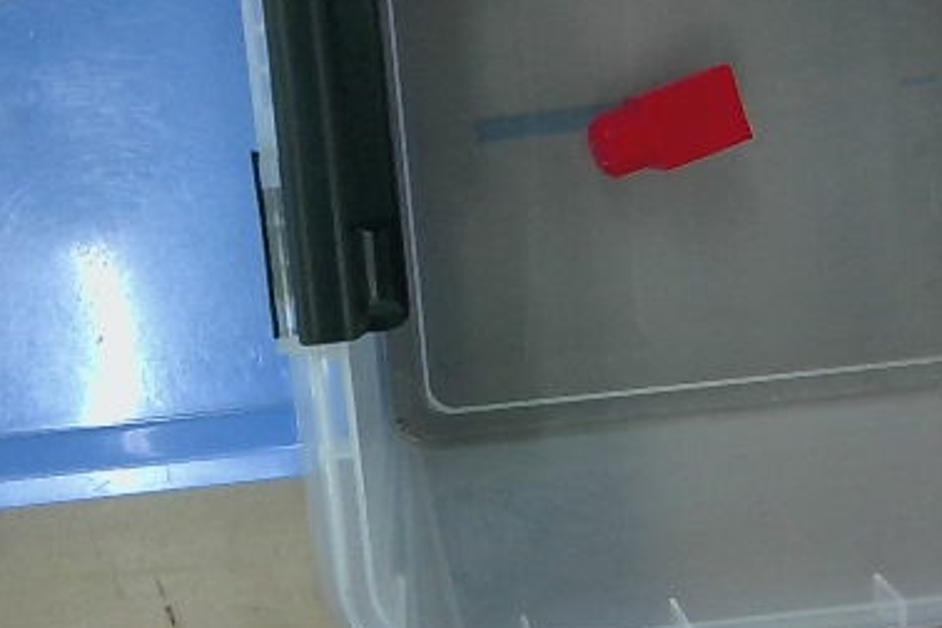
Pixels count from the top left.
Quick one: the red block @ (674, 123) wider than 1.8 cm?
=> yes
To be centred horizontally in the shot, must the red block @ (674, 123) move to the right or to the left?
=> left
